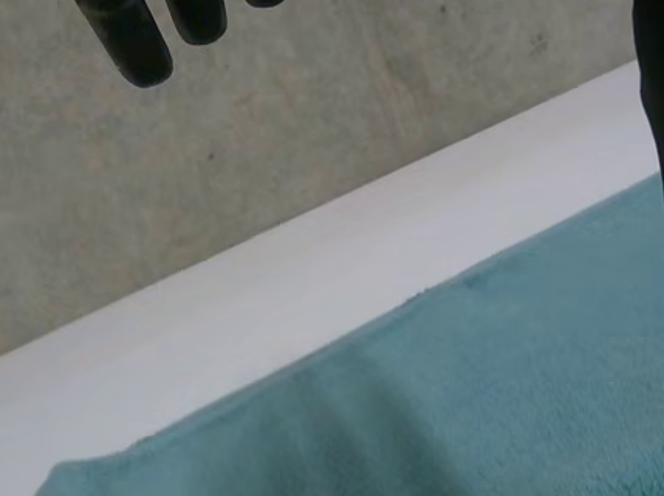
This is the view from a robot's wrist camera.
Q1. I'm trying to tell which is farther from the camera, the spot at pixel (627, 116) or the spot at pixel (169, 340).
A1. The spot at pixel (627, 116), it's more distant.

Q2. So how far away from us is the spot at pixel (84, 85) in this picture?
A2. I'd say 60.6 cm.

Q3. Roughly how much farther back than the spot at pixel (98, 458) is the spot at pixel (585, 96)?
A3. 31.4 cm farther.

